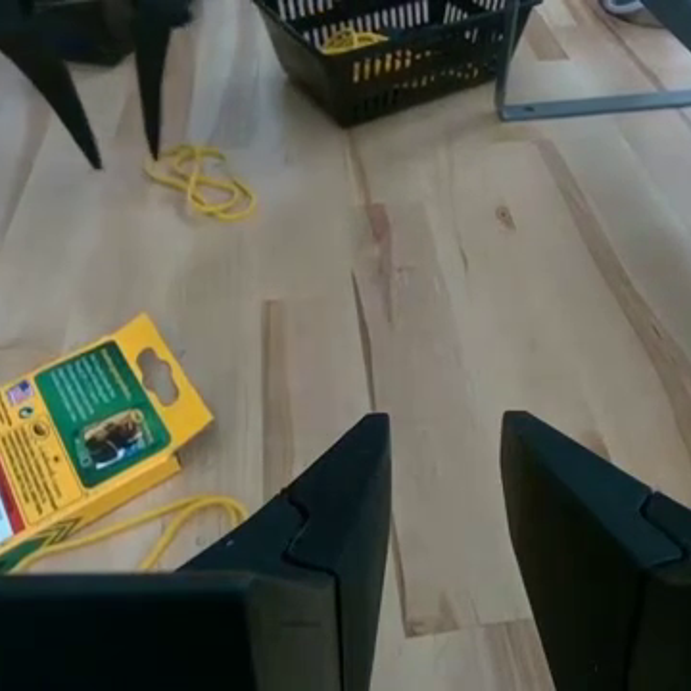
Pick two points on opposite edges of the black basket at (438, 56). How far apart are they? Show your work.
Physical size ≈ 13.9 cm
Opposite edges: (281, 63), (500, 63)
Apparent size = 500 - 281 = 219 px
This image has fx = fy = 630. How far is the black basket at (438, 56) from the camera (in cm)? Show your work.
Distance = focal length · physical size / apparent size = 630 · 13.9 / 219 = 40.0 cm
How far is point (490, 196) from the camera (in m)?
0.34
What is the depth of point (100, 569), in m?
0.21
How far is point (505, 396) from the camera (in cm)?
25.6
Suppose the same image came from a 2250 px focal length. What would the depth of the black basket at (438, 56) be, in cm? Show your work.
Distance = focal length · physical size / apparent size = 2250 · 13.9 / 219 = 142.8 cm
